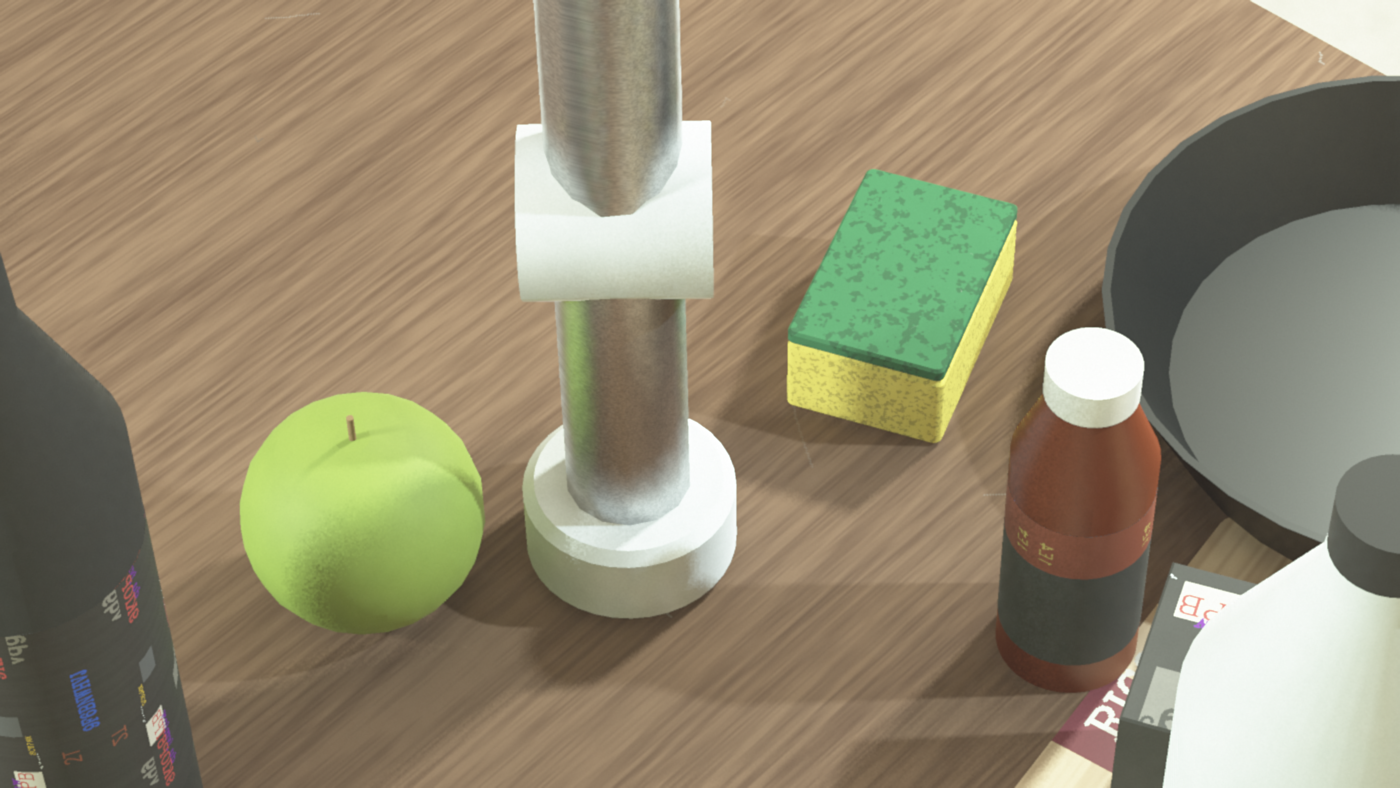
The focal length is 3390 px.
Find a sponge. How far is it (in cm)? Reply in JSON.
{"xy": [901, 305], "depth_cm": 119.5}
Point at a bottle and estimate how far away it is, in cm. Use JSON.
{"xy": [1078, 518], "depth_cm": 106.2}
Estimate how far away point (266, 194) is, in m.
1.294
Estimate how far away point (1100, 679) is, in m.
1.126
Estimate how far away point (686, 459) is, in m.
1.132
